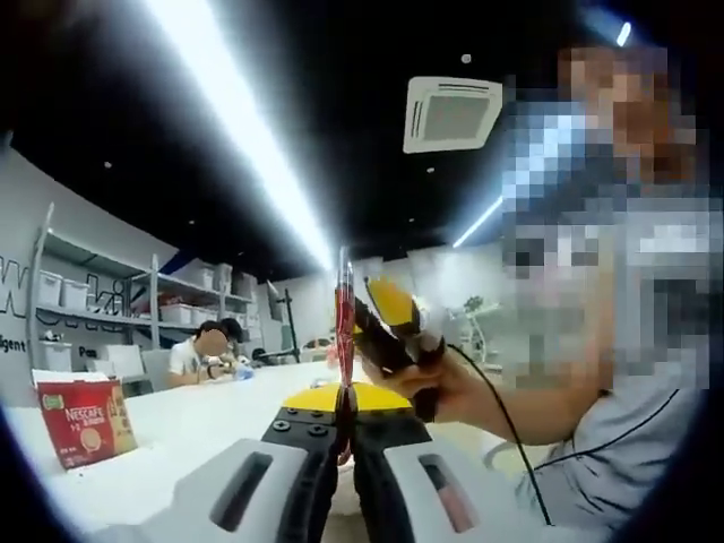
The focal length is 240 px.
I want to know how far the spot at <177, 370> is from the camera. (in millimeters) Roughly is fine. 1123 millimetres
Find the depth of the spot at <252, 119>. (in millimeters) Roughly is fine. 1497 millimetres
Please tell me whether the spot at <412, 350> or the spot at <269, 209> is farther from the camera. The spot at <269, 209>
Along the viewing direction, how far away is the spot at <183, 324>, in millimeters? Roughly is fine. 2368 millimetres
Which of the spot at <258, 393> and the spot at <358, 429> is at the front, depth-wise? The spot at <358, 429>
